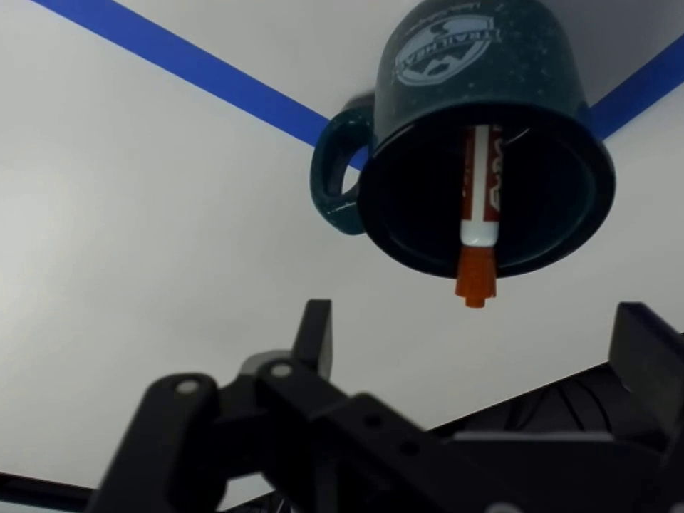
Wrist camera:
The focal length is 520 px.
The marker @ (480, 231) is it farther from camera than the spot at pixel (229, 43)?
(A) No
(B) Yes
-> (A) No
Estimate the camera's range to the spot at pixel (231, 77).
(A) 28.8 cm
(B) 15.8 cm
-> (A) 28.8 cm
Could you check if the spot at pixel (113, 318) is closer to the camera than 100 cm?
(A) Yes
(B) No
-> (A) Yes
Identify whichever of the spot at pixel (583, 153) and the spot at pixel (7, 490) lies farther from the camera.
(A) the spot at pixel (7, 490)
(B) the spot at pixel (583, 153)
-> (A) the spot at pixel (7, 490)
